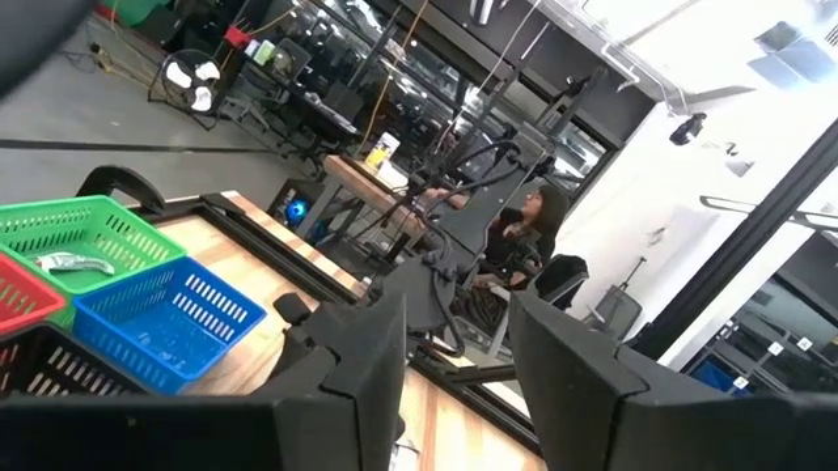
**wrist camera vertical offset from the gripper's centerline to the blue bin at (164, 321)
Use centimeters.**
down: 17.7

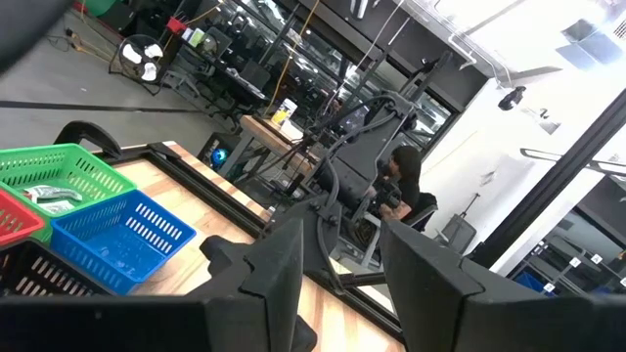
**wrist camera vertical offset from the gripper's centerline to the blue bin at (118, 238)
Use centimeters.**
down: 17.3

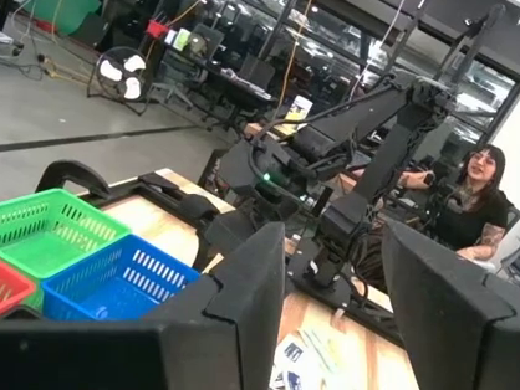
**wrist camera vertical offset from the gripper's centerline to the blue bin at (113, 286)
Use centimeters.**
down: 23.3

